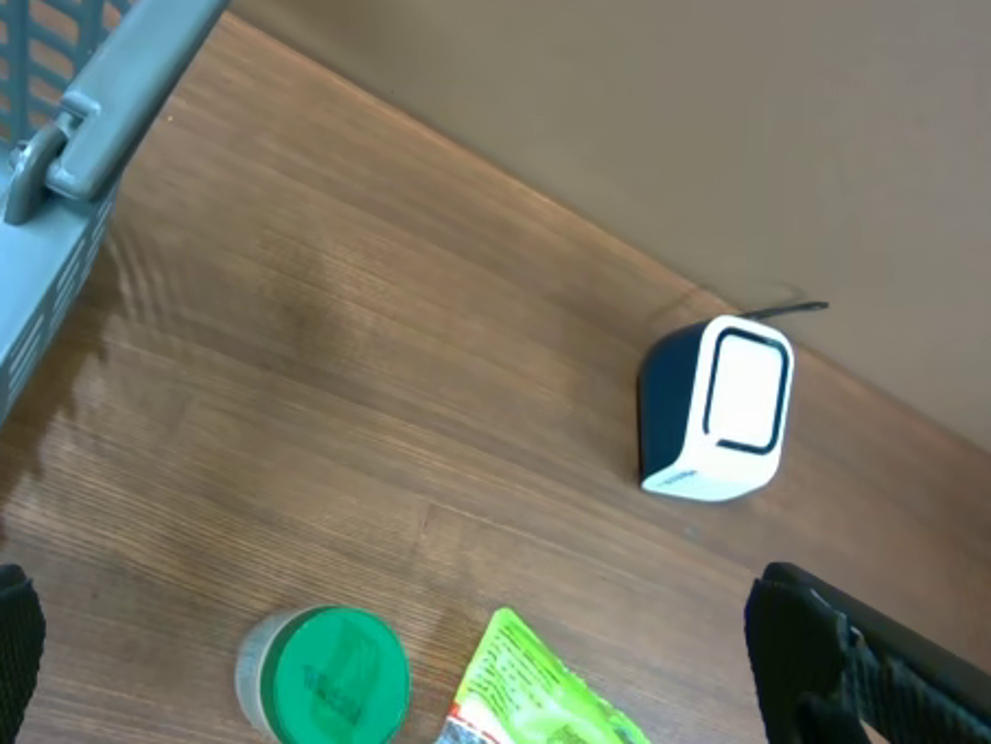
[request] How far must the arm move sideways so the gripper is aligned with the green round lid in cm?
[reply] left: 2.7 cm
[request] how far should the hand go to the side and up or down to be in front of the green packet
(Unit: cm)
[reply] right: 7.5 cm and down: 29.4 cm
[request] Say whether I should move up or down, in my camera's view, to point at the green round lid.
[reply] down
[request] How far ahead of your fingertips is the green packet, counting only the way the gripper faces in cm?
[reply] 21.1 cm
